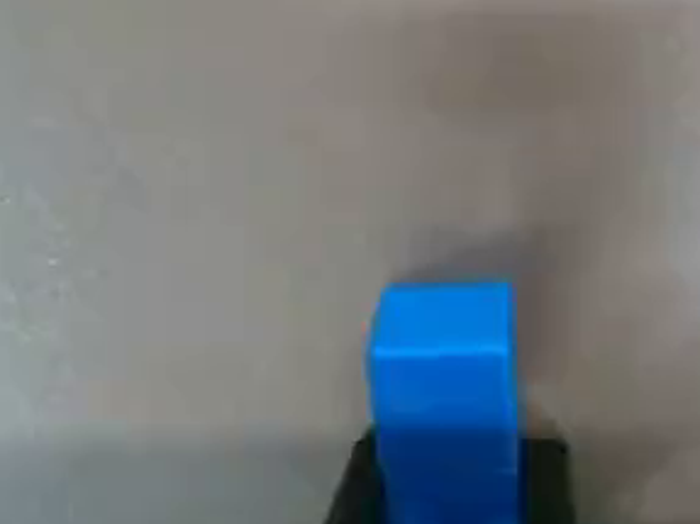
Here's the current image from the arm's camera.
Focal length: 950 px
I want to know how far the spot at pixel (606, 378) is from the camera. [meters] ~0.146 meters
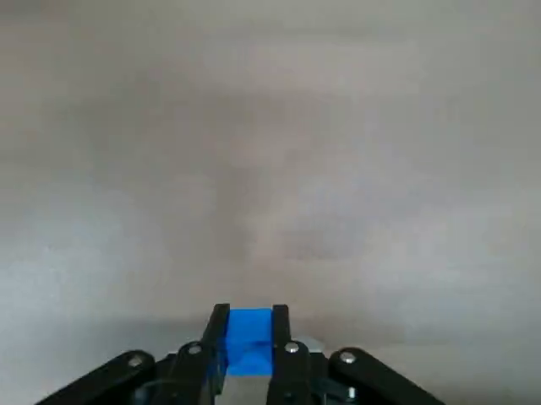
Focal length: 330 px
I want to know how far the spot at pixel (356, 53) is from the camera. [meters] ~0.163 meters
